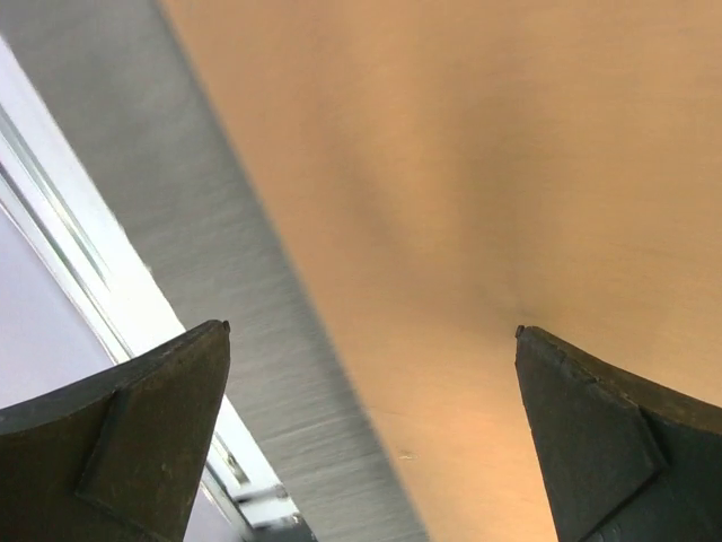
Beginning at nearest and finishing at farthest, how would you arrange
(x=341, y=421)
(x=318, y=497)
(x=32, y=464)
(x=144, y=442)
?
(x=32, y=464) < (x=144, y=442) < (x=341, y=421) < (x=318, y=497)

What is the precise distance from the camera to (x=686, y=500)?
0.065 meters

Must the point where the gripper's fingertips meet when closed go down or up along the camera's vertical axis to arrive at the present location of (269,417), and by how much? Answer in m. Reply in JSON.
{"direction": "down", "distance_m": 0.067}

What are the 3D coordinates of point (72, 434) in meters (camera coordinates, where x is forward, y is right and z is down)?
(0.075, -0.044, 0.025)

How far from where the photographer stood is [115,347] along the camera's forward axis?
0.328 m

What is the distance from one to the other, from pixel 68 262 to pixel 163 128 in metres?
0.126

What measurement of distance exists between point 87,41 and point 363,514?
11.90 inches

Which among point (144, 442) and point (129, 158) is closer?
point (144, 442)

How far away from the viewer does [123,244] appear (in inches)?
10.34

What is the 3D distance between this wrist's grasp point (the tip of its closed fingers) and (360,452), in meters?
0.172

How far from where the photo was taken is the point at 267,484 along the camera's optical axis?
1.104 ft

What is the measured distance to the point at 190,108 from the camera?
0.217m

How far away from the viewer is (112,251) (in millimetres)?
266

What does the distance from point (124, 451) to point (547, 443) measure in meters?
0.095

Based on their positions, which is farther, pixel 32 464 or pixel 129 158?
pixel 129 158

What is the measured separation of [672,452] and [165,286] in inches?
9.36

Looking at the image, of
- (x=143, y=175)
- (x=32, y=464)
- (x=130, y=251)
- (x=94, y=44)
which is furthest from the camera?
(x=130, y=251)

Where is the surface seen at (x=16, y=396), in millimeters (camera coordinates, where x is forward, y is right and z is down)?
(264, -184, 67)

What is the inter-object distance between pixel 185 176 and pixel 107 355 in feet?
0.556

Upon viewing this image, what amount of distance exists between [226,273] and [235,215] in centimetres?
3.2

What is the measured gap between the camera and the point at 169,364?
0.355 feet

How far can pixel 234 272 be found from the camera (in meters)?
0.250

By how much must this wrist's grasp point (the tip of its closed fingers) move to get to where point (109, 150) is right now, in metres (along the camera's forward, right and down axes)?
(0.078, -0.118, -0.074)

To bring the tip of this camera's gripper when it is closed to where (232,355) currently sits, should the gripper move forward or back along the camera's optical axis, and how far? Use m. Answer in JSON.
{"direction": "forward", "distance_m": 0.121}

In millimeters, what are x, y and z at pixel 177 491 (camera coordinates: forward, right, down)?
(112, -42, 50)

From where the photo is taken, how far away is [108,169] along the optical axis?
0.759 ft

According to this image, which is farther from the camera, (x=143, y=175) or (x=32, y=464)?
(x=143, y=175)
